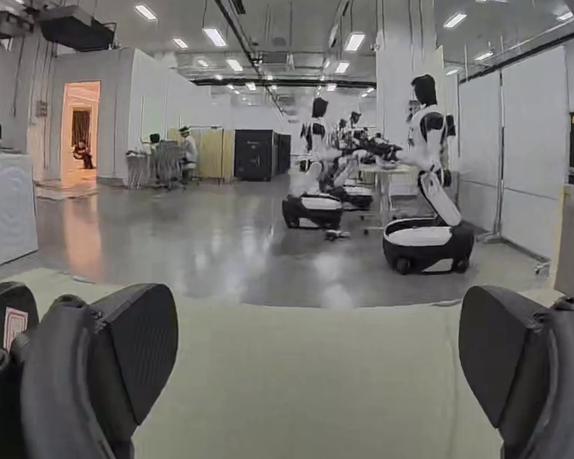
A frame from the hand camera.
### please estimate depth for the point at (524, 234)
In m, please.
Estimated at 2.515 metres.

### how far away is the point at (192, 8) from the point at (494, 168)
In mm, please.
That's roughly 8106 millimetres.

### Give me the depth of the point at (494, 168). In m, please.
2.952 metres, roughly.

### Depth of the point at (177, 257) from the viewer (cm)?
Looks like 293.2 centimetres.

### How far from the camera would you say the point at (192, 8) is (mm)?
Its depth is about 7084 millimetres.

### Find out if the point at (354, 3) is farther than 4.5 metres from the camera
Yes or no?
Yes.

